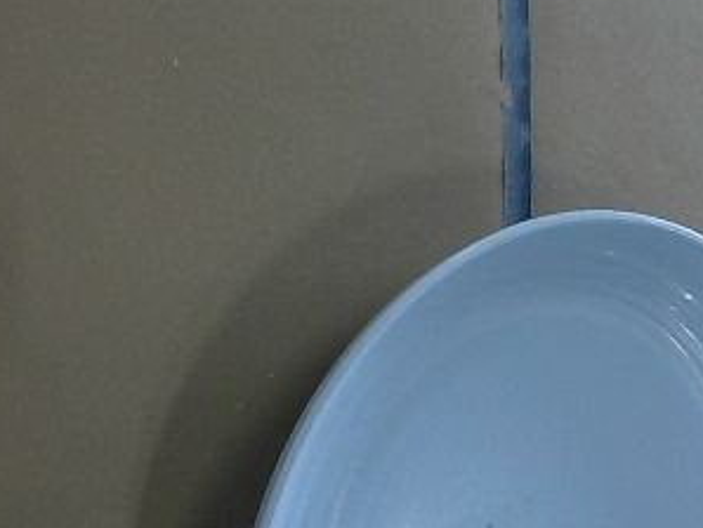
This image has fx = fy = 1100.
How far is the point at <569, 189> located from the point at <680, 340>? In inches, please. About 2.2 inches.
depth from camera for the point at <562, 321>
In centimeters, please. About 30.0 centimeters.
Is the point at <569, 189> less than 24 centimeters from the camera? No.
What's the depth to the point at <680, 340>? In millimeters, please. About 320 millimeters.
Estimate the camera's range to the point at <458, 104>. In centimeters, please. About 29.0 centimeters.
